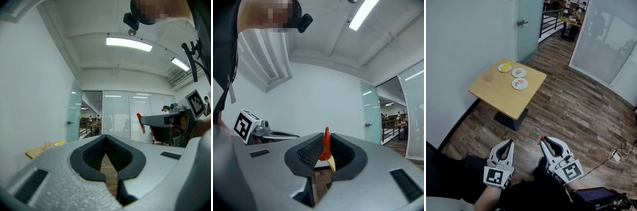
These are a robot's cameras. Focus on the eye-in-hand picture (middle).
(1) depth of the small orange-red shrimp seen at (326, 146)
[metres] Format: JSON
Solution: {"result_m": 0.10}
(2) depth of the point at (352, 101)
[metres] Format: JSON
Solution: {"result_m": 1.47}
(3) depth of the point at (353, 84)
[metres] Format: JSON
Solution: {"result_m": 1.60}
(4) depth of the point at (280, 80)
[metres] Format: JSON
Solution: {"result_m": 1.32}
